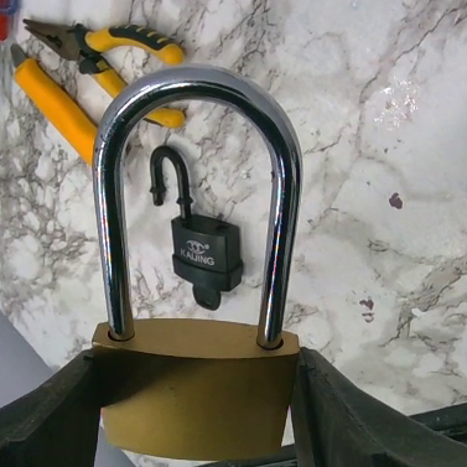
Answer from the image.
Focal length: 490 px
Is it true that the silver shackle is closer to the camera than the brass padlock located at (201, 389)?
yes

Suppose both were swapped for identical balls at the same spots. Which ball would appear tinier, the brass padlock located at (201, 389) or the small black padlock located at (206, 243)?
the small black padlock

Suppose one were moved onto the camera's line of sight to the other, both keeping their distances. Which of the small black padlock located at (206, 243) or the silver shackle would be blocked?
the small black padlock

